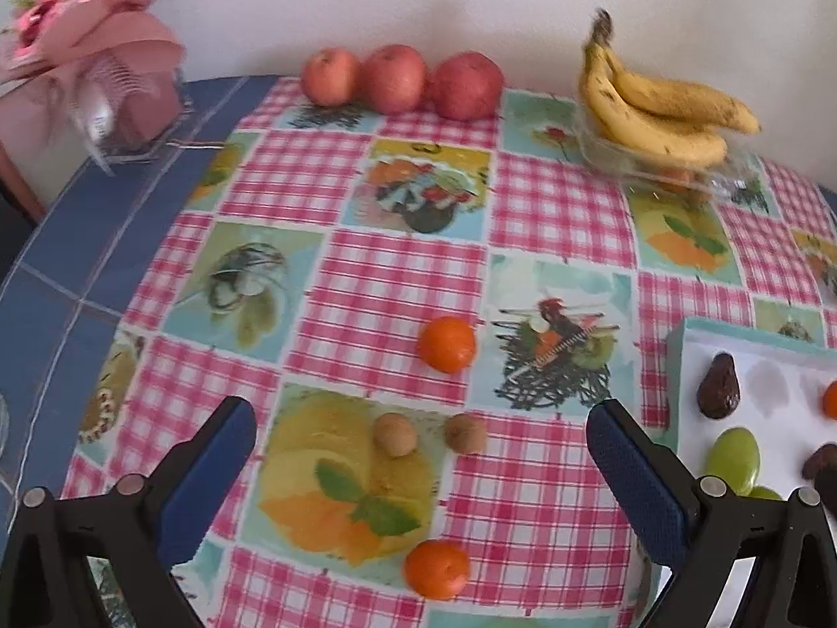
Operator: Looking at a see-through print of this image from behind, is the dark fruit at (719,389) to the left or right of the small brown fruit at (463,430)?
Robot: left
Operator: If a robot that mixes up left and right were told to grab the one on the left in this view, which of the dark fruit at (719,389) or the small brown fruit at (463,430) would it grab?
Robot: the dark fruit
